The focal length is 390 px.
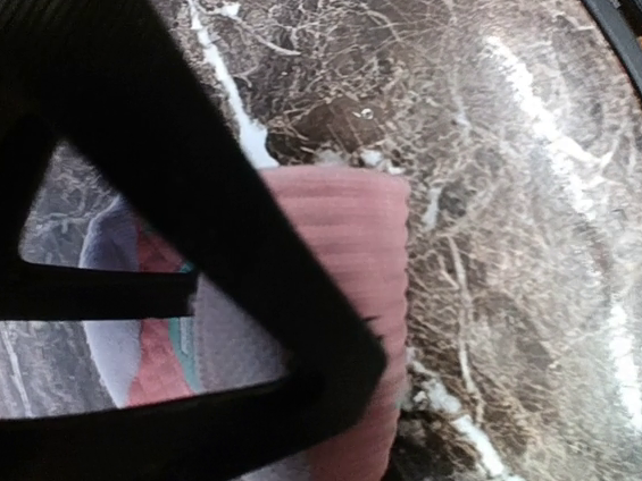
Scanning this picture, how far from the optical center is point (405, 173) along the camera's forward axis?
103mm

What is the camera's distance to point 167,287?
0.093m

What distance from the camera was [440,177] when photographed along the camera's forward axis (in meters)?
0.100

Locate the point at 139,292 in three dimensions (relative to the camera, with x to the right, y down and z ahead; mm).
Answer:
(-45, 13, 89)

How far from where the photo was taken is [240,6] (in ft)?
0.400

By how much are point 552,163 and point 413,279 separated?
1.95 inches

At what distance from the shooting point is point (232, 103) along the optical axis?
0.123m

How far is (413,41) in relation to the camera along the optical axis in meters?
0.101

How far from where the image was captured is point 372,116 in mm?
106

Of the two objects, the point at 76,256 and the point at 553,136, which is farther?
the point at 76,256

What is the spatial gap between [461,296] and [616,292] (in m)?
0.044

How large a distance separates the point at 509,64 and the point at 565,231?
0.048 m

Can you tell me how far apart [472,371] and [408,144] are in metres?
0.065

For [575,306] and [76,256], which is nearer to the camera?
[575,306]

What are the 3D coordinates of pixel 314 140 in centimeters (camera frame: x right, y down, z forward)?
(-0.2, -3.0, 11.2)

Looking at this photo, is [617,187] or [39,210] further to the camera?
[39,210]

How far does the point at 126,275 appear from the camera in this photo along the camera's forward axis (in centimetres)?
8.8

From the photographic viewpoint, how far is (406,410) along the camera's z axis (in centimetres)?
10.4

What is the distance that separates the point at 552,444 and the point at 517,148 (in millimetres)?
84

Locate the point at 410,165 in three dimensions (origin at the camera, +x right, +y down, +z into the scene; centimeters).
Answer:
(2.4, -2.0, 10.2)

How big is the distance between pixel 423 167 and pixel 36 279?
0.102 meters
